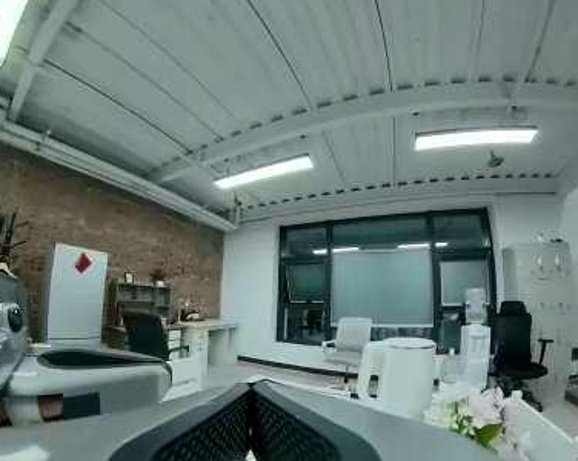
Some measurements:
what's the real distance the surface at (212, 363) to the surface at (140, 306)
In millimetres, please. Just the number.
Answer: 1597
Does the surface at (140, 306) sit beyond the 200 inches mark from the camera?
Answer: No.
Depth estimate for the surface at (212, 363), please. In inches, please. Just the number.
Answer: 129.7
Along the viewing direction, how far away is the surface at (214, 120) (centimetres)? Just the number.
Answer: 224.9
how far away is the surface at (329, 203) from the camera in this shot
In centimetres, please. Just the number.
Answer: 388.5
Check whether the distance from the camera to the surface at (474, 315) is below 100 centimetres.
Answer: No.
